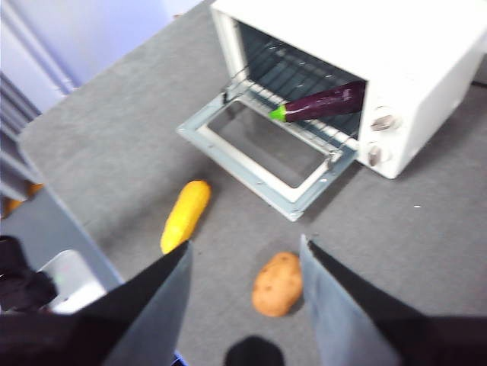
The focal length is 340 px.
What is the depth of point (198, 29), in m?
0.853
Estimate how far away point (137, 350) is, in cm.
7.9
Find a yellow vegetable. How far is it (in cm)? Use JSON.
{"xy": [186, 214], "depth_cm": 55.3}
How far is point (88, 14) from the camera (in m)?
1.312
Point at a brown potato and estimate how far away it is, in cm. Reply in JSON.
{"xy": [277, 283], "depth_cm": 45.7}
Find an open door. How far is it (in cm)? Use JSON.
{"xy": [265, 162], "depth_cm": 62.5}
